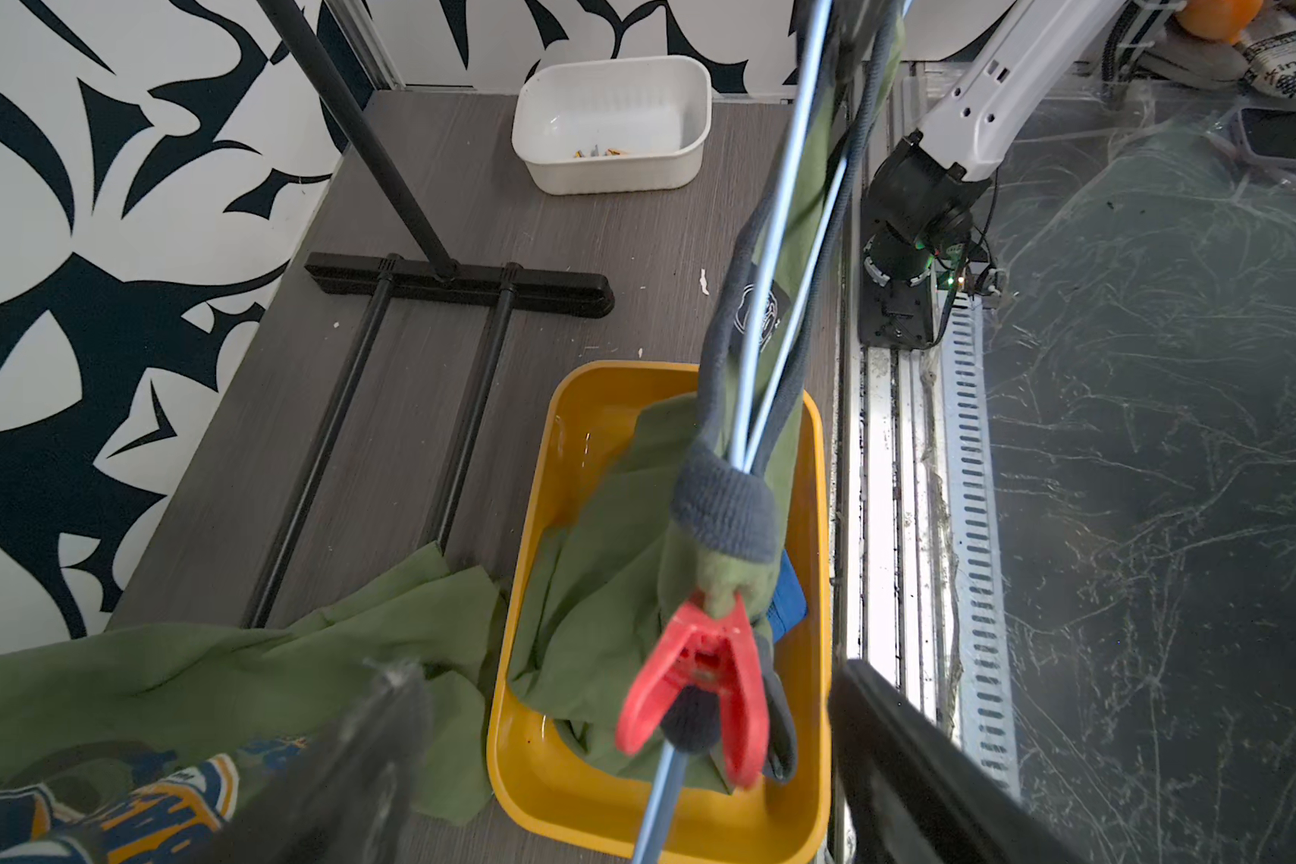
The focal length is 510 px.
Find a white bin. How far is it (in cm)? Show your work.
Pixel: (627, 105)
Opposite edges: (512, 132), (710, 119)
Apparent span = √((710 - 512)² + (132 - 119)²) = 198 px
Physical span ≈ 25.6 cm
Depth = focal length · physical span / apparent span = 510 · 25.6 / 198 = 65.9 cm
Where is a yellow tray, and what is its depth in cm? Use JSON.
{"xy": [758, 829], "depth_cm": 38.2}
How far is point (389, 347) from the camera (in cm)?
61.5
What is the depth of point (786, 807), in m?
0.38
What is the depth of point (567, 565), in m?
0.42
